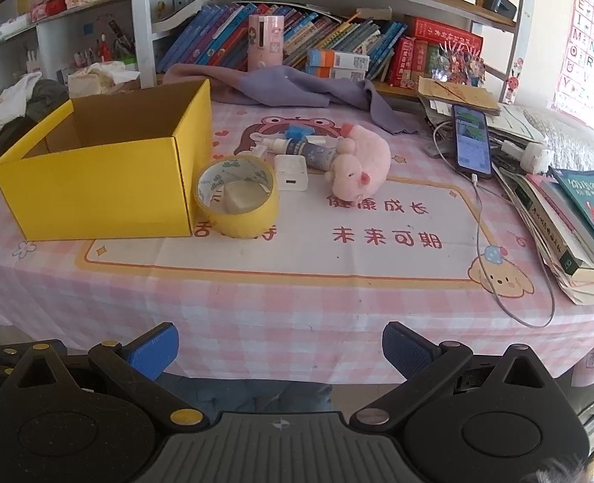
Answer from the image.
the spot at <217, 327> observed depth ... 300 millimeters
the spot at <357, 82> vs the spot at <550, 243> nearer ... the spot at <550, 243>
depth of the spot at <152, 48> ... 631 millimeters
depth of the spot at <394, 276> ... 318 millimeters
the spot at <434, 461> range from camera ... 40 millimeters
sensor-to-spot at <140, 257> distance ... 307 millimeters
